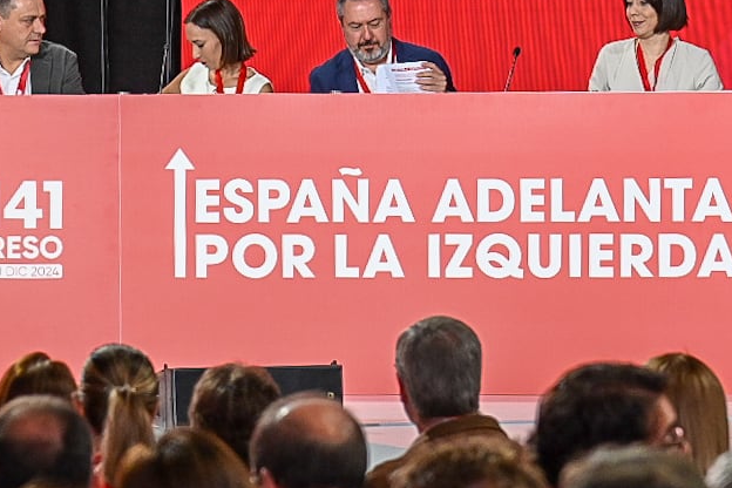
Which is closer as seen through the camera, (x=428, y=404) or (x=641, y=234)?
(x=428, y=404)

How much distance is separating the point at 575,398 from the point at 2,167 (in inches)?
309

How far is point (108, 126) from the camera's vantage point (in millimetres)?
16081

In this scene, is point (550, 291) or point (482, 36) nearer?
point (550, 291)

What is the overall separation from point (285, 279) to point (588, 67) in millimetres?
6869

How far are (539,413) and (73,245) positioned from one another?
7.68m

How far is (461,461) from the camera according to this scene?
22.8ft

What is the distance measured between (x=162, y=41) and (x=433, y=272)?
285 inches

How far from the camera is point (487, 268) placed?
16131 mm

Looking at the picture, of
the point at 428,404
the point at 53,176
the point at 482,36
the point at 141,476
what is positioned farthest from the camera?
the point at 482,36

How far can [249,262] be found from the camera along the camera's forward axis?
16.1 m

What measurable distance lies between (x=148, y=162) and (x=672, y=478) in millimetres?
10650

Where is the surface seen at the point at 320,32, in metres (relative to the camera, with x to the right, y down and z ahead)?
(-0.22, -1.05, 22.51)

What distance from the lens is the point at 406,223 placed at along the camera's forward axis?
16122 millimetres

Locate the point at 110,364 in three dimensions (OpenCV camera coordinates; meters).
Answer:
(-0.61, 0.29, 10.90)

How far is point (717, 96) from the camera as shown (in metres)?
16.2

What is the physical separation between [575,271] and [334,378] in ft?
10.1

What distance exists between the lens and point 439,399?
10.4 meters

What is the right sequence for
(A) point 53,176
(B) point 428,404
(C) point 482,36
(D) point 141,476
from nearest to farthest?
(D) point 141,476 → (B) point 428,404 → (A) point 53,176 → (C) point 482,36

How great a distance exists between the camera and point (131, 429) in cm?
932

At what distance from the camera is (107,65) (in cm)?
2298

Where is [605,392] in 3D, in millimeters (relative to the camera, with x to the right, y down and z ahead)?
(444, 275, 8380)

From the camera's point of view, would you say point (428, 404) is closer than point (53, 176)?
Yes
